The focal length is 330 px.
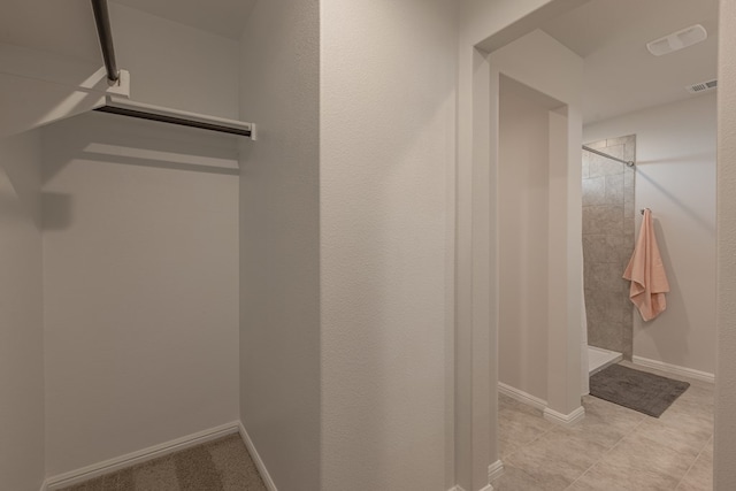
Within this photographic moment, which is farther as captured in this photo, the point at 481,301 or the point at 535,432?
the point at 535,432

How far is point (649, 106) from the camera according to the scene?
3.38 metres

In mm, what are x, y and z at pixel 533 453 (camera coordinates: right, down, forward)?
(992, 1251, 1956)

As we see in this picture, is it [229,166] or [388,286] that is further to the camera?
[229,166]

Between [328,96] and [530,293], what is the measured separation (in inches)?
84.1

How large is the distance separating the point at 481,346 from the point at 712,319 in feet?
10.5

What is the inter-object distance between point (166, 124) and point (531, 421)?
10.1 feet

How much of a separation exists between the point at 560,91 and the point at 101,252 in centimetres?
302

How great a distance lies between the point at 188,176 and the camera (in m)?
2.01

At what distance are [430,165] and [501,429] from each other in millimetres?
1860

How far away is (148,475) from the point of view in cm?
176

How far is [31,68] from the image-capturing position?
3.52 ft

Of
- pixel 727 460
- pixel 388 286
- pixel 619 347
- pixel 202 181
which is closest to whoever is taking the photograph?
pixel 727 460

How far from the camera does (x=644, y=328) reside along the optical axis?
135 inches

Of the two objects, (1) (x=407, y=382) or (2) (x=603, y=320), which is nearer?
(1) (x=407, y=382)

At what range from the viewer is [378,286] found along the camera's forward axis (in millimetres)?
1320

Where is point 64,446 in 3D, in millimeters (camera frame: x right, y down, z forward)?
(-1574, 1045, 1690)

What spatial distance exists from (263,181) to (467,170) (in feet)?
3.38

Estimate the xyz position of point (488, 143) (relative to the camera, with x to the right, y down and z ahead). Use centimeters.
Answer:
(58, -49, 156)

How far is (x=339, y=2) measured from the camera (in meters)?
1.20

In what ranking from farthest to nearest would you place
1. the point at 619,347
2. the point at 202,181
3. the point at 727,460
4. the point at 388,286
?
the point at 619,347 > the point at 202,181 > the point at 388,286 > the point at 727,460

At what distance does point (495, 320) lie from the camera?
168cm

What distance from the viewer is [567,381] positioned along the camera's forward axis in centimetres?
223
